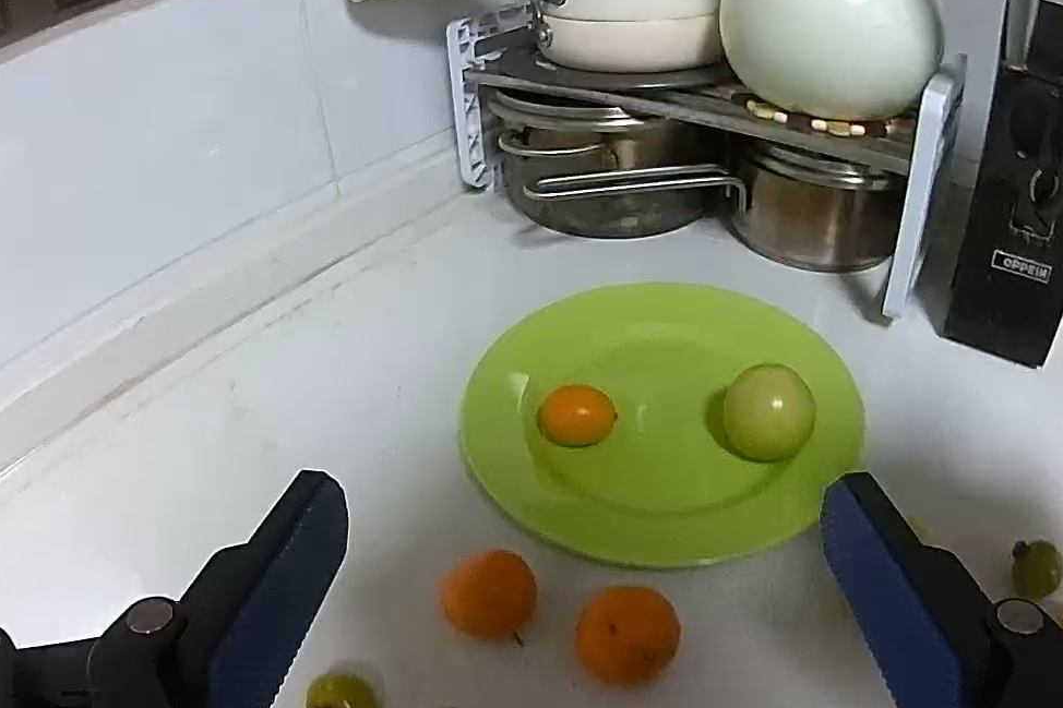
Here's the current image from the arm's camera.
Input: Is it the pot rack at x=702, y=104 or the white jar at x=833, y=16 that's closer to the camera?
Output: white jar
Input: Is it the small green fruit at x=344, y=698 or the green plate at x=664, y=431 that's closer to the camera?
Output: small green fruit
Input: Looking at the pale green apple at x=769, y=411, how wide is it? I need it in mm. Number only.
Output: 52
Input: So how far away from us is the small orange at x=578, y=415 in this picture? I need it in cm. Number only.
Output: 34
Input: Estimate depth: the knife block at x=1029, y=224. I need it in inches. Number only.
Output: 14
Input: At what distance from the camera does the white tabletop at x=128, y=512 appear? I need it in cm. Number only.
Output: 31
